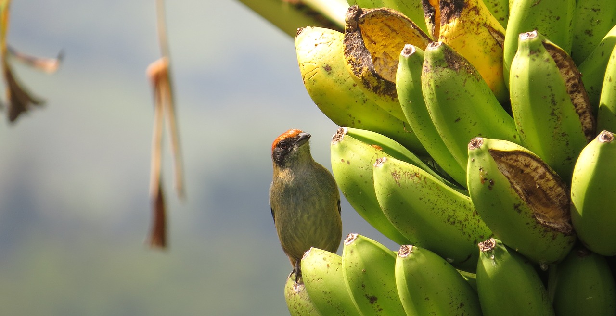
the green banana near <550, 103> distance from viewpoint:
50.9 centimetres
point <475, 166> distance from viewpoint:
49.7 centimetres
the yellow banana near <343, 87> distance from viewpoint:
62.9 centimetres
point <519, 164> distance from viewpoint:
50.6 centimetres
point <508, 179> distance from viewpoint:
50.0 centimetres
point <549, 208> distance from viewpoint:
51.8 centimetres
